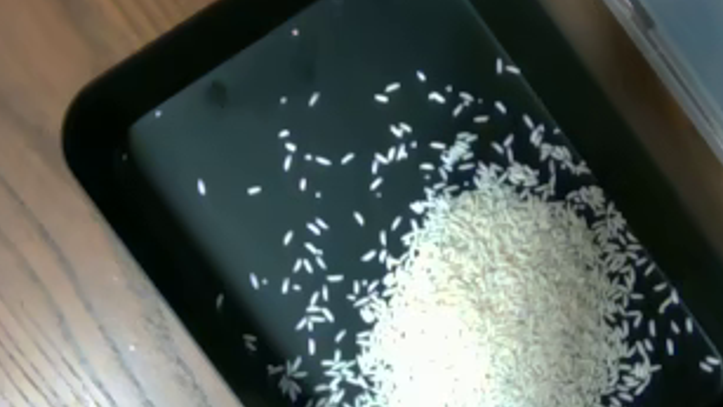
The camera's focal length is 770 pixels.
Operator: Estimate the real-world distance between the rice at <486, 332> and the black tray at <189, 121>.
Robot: Approximately 6.1 inches
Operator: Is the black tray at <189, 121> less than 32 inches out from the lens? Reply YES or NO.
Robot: YES
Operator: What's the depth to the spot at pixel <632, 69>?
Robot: Approximately 13.5 inches
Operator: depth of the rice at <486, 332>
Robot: Approximately 12.9 inches
